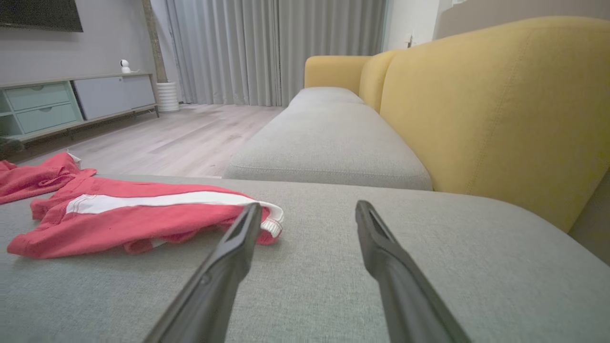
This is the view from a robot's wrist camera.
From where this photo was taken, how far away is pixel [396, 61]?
~123 centimeters.
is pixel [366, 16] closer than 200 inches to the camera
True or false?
True.
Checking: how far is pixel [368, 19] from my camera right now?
~303 centimeters.
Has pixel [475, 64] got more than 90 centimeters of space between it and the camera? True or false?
False.
